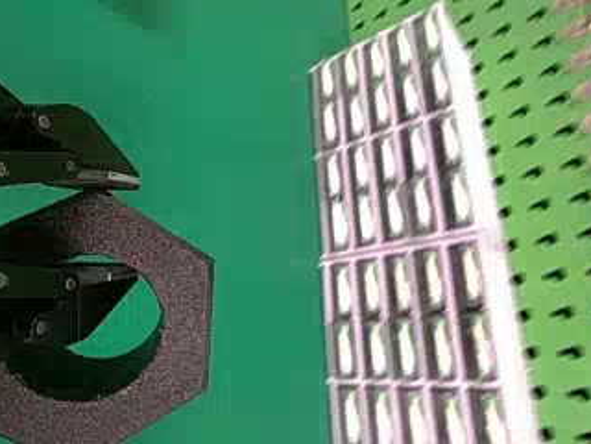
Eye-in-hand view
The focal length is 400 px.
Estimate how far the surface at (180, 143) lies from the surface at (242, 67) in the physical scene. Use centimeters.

Around 17.3 centimetres

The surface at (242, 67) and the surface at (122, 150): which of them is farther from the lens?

The surface at (242, 67)

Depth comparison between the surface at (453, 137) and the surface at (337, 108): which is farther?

The surface at (337, 108)

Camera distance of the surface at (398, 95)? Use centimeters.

Around 56.0 centimetres

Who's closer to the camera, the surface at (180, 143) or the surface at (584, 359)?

The surface at (180, 143)

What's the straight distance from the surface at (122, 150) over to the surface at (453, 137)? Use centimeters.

Around 38.0 centimetres

